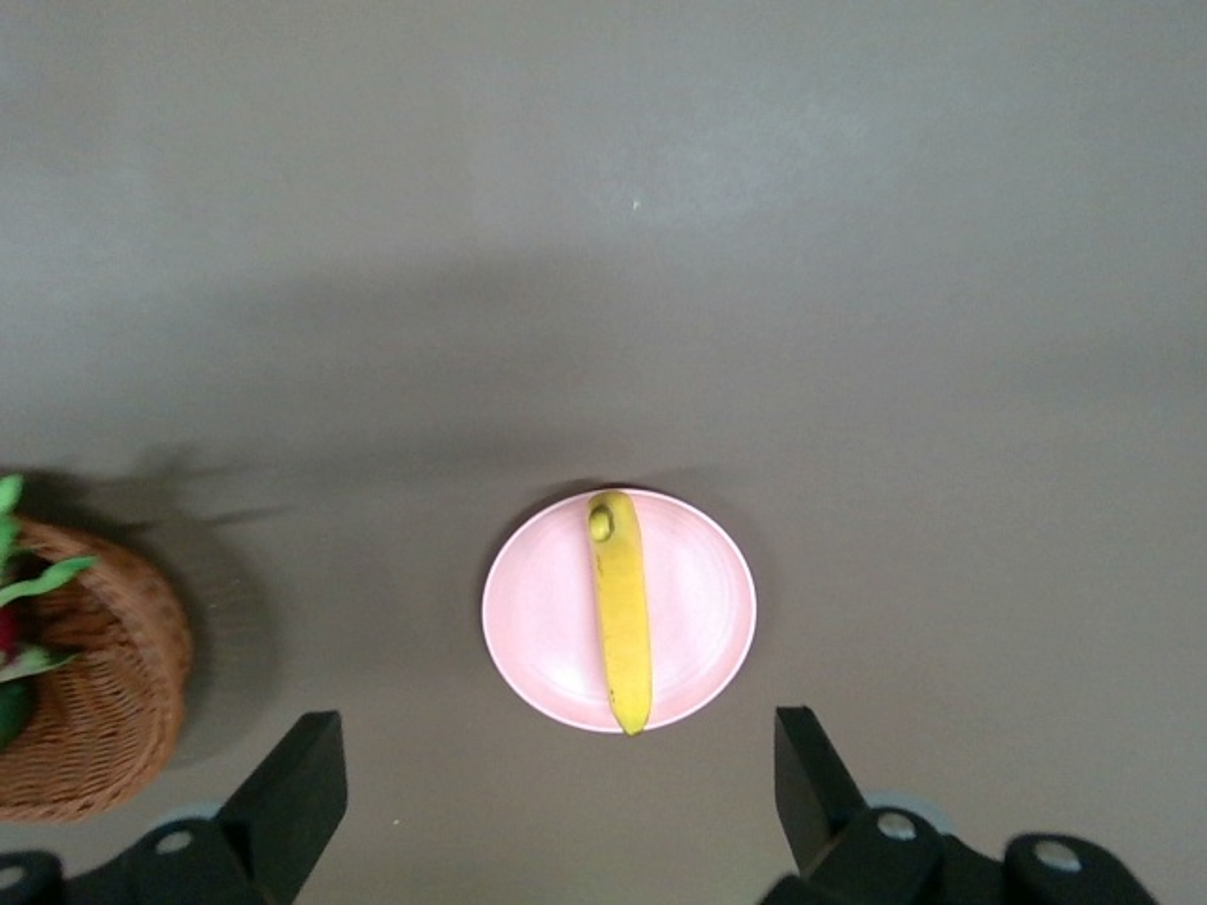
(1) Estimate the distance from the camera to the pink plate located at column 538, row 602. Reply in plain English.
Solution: I'd say 54.5 cm.
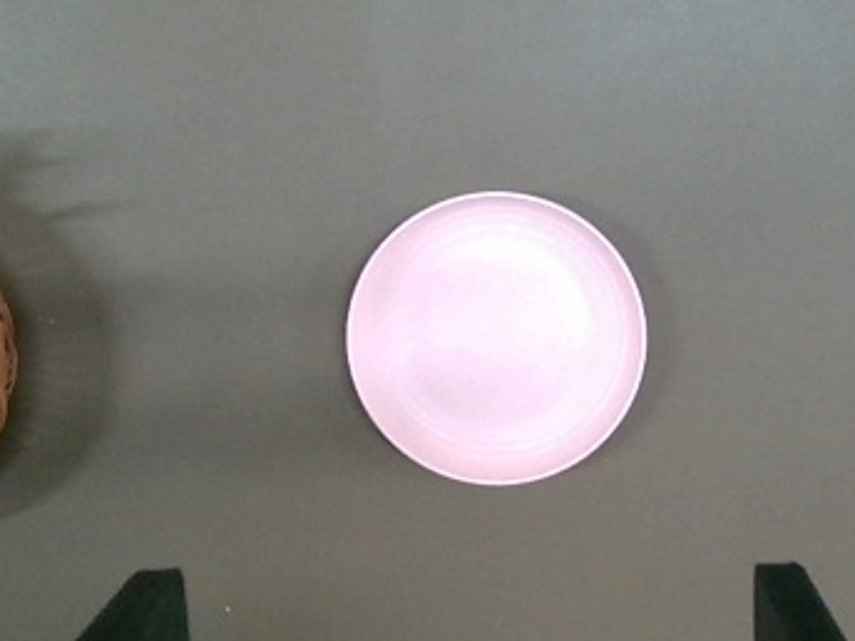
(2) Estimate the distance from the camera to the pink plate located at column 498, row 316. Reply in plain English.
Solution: I'd say 64.9 cm.
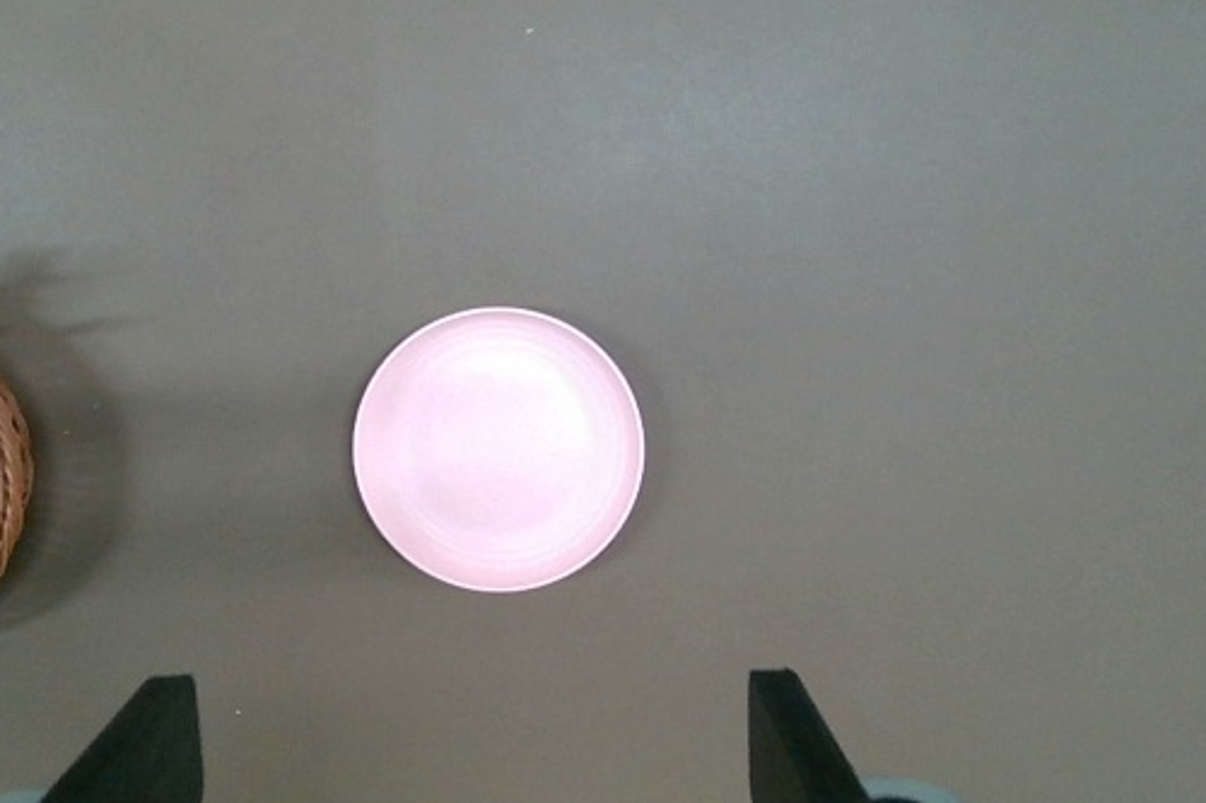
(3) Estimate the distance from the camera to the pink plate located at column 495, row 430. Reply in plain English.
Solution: I'd say 64.9 cm.
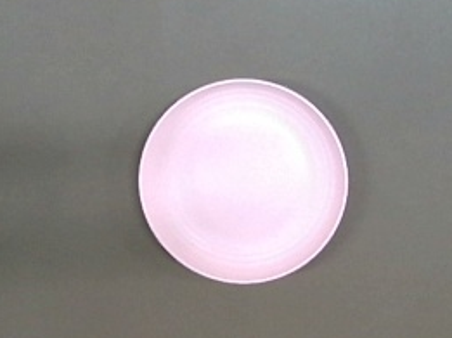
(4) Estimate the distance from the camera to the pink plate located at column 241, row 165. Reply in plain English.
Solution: I'd say 64.8 cm.
